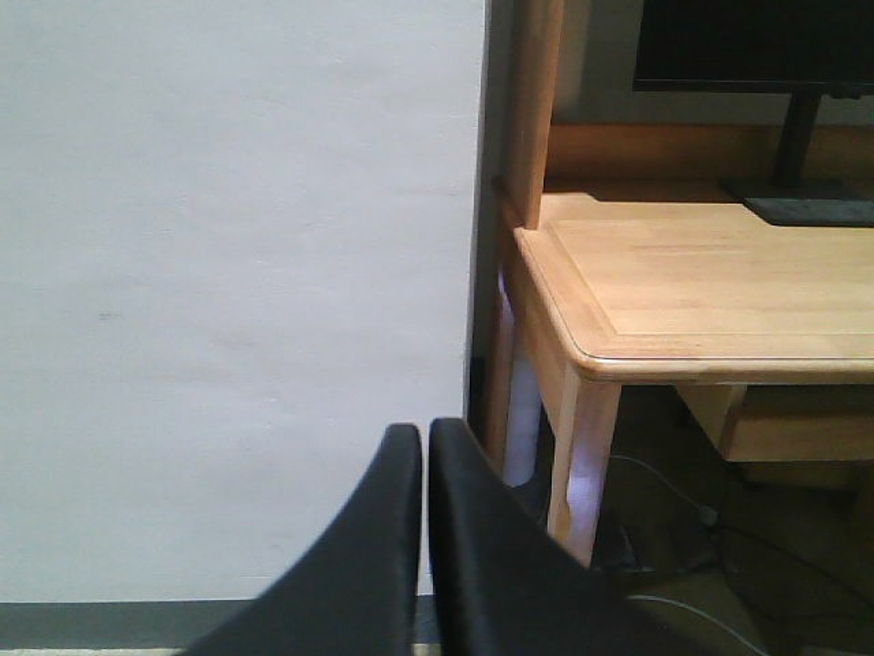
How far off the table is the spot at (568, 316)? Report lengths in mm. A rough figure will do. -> 0
